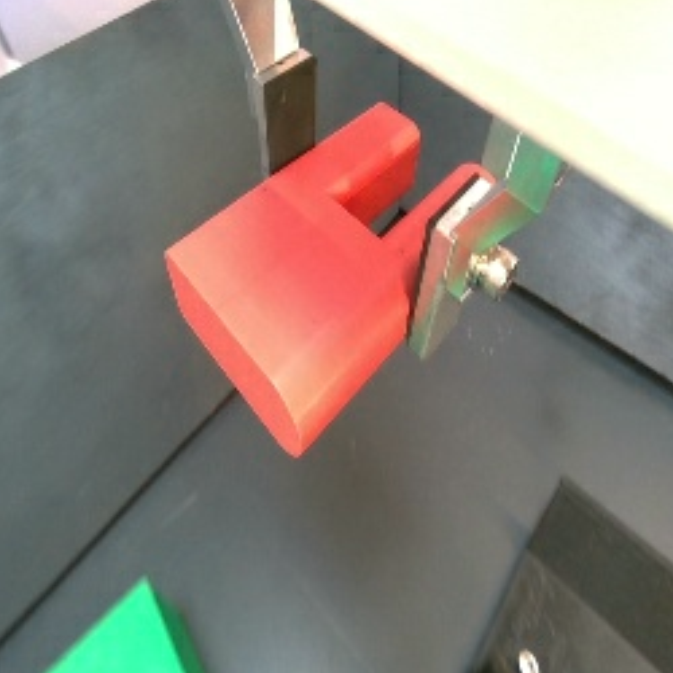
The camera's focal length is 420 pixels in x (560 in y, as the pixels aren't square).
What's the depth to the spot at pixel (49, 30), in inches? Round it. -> 28 inches
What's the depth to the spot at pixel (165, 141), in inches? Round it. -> 12 inches
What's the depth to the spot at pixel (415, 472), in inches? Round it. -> 11 inches
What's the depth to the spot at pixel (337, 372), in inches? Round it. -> 5 inches
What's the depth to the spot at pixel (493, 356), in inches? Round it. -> 13 inches
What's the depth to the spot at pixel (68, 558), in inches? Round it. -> 10 inches
